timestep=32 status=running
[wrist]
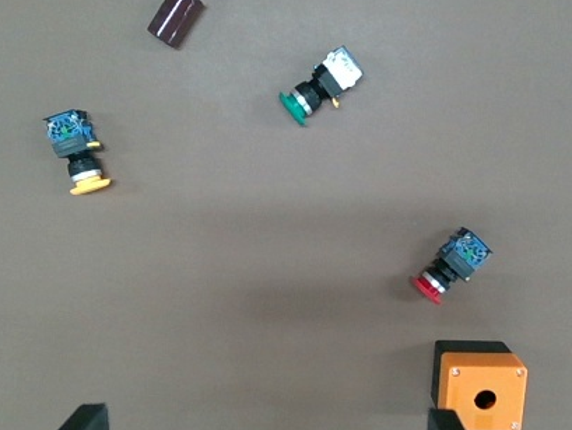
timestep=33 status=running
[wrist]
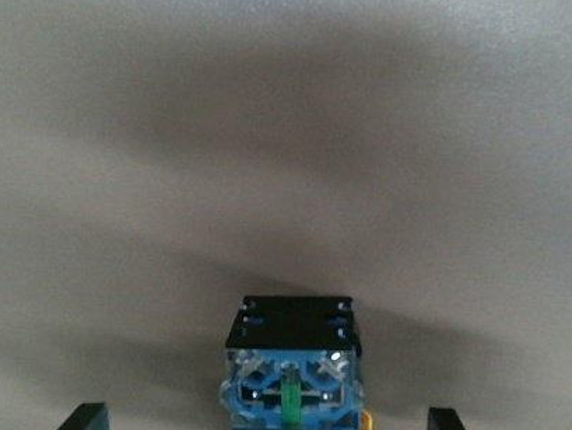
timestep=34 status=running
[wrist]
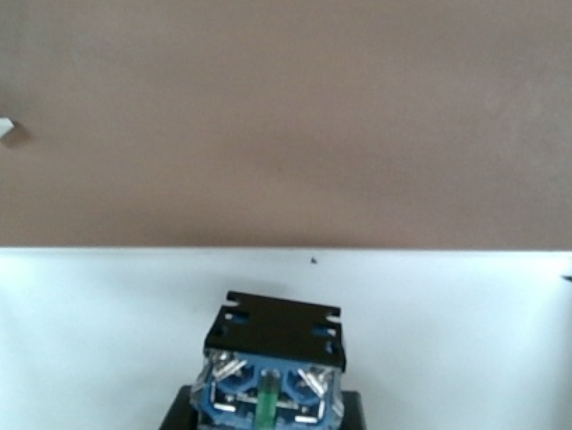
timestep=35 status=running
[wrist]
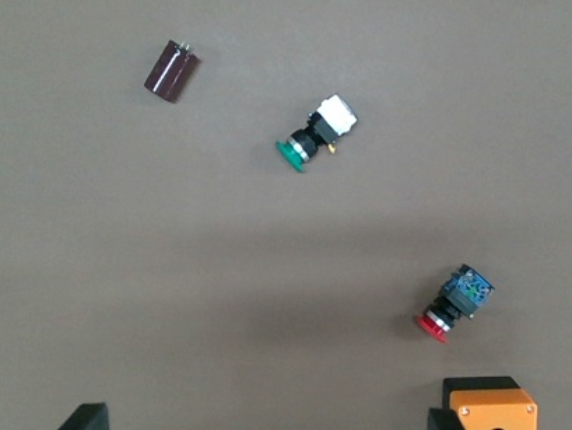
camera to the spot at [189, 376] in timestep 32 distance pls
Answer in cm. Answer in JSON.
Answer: {"value_cm": 59.8}
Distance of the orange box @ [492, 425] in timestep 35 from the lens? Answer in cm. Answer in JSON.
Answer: {"value_cm": 51.5}
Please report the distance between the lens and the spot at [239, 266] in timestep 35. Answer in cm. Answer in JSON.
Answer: {"value_cm": 56.4}
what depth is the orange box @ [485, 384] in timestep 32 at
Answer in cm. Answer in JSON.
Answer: {"value_cm": 52.0}
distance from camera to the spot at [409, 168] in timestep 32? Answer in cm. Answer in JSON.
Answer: {"value_cm": 54.4}
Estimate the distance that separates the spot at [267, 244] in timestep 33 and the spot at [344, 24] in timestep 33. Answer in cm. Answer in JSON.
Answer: {"value_cm": 6.2}
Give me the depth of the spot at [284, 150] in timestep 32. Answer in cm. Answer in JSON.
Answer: {"value_cm": 54.7}
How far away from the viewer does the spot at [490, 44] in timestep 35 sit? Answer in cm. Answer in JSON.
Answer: {"value_cm": 52.3}
